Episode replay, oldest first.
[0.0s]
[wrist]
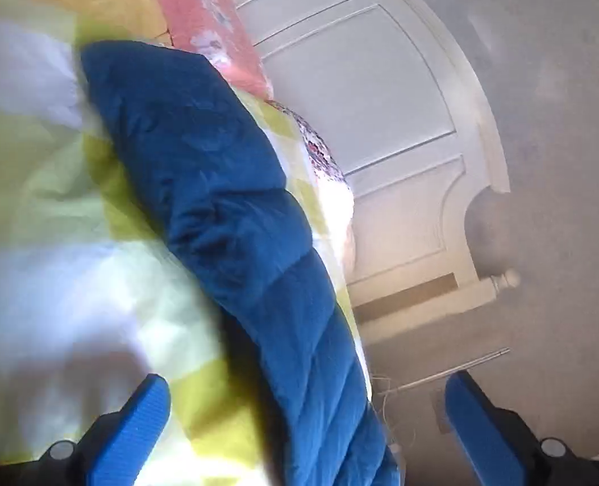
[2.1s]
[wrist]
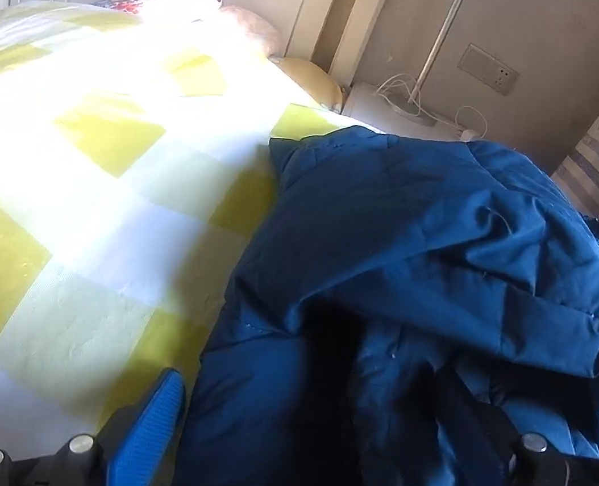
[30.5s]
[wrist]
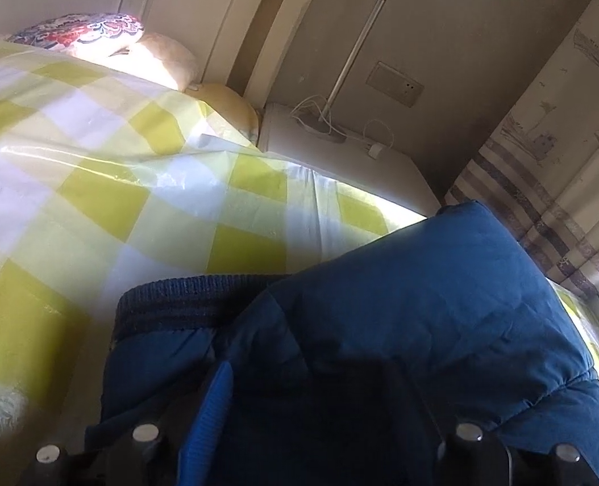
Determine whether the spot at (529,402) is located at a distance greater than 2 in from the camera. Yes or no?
yes
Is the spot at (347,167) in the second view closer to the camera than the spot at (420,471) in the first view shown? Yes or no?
yes
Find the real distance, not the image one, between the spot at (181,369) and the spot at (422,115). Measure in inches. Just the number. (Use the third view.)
44.4
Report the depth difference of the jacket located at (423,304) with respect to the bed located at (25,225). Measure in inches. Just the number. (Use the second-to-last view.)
-0.9
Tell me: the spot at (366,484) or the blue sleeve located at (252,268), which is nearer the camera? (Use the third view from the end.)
blue sleeve located at (252,268)
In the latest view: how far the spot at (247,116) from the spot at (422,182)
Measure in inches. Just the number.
21.2
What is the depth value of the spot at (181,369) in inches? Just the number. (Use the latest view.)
4.5
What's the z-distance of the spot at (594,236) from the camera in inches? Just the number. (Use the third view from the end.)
34.0
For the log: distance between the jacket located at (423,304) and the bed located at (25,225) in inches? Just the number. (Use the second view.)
6.6
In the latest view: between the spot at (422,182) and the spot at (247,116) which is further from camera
spot at (422,182)
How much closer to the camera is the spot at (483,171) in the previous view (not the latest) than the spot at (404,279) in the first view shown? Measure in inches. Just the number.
36.1
